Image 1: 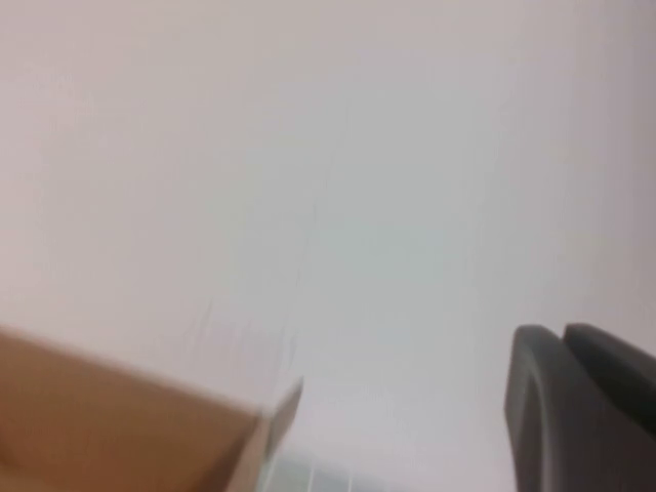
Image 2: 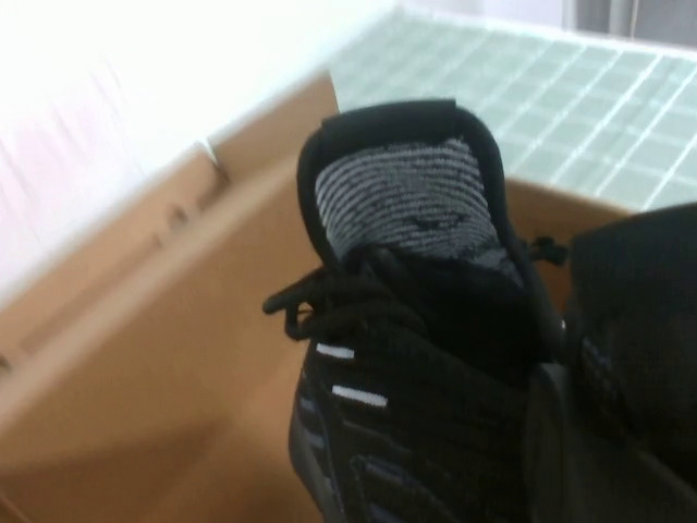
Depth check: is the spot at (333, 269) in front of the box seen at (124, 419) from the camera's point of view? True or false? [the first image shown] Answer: false
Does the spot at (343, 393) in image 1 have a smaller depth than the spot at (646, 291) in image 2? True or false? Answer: false
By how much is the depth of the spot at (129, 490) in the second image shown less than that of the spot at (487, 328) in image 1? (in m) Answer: 0.322 m
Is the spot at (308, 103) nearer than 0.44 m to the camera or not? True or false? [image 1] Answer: false
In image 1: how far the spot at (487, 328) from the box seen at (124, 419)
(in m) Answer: 0.416 m
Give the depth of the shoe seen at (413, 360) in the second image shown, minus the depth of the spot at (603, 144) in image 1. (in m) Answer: -0.485 m
